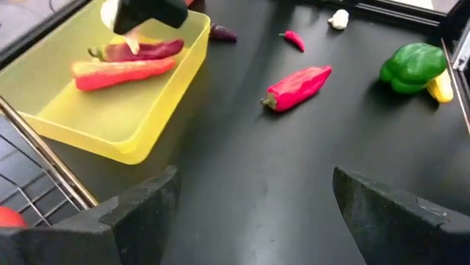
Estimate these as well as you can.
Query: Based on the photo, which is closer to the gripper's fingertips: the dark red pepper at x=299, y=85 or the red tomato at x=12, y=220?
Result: the red tomato
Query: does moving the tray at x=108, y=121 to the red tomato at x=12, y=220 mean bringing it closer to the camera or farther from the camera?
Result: closer
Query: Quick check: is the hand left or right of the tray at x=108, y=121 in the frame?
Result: right
